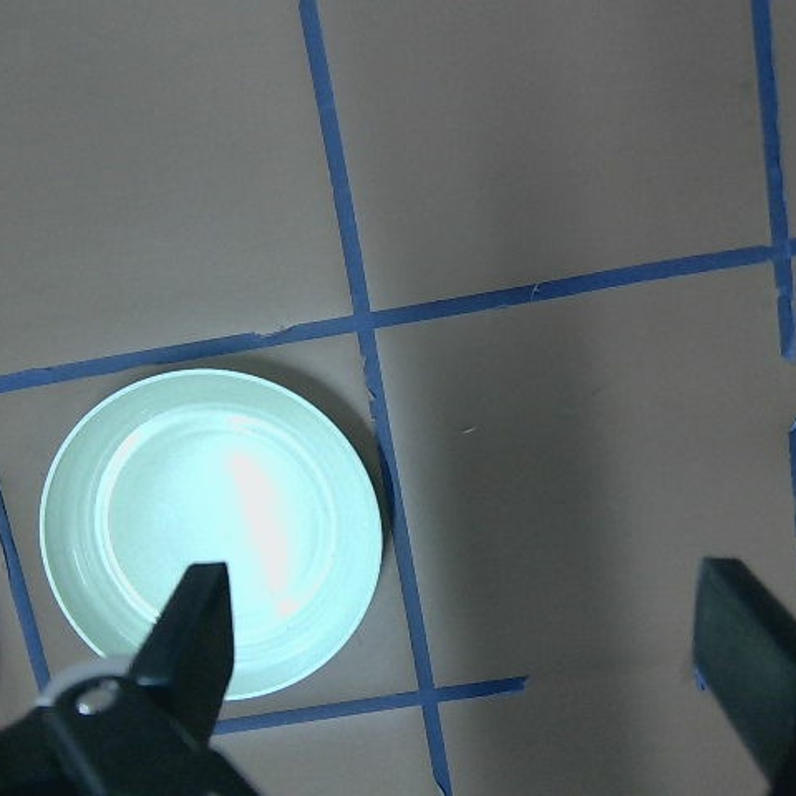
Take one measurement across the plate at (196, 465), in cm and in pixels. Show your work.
Physical size ≈ 19.7 cm
Edges: (51, 471), (375, 583)
Size in pixels = sqrt((375 - 51)^2 + (583 - 471)^2) = 343 px
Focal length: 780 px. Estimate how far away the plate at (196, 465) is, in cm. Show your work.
Distance from the camera = focal length * physical size / size in pixels = 780 * 19.7 / 343 = 44.8 cm
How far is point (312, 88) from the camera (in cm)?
42.4
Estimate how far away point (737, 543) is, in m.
0.467
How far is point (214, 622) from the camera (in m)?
0.132
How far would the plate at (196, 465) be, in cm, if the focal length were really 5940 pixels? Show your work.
Distance from the camera = focal length * physical size / size in pixels = 5940 * 19.7 / 343 = 341.2 cm
